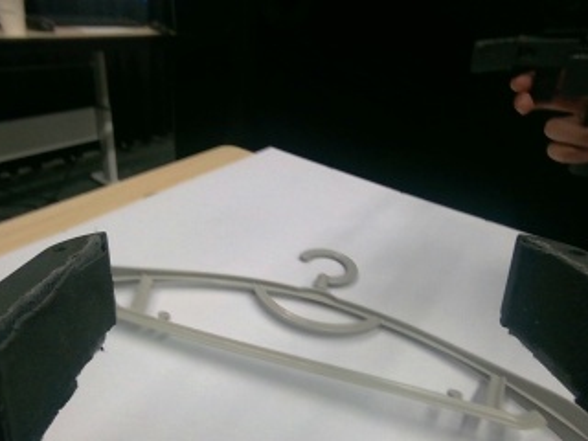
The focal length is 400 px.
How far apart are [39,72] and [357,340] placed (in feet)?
6.75

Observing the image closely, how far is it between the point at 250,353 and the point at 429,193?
0.92 meters

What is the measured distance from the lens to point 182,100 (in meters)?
1.70

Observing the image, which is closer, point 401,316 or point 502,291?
point 401,316

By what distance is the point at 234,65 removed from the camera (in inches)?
56.92

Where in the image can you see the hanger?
[324,335]

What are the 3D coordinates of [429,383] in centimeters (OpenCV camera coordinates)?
(11.0, 13.3, 33.1)

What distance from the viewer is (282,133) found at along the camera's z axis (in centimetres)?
140.1

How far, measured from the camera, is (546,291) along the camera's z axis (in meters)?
0.08

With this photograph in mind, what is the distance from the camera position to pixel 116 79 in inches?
84.49

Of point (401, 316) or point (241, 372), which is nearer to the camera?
point (241, 372)

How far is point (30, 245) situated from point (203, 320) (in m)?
0.21

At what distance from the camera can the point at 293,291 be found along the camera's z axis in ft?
1.30

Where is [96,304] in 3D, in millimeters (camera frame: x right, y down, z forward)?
(-40, 17, 78)

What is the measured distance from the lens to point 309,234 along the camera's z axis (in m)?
0.50

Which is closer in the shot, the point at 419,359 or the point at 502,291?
the point at 419,359

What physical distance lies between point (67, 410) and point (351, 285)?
0.28m

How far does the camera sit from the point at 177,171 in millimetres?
644
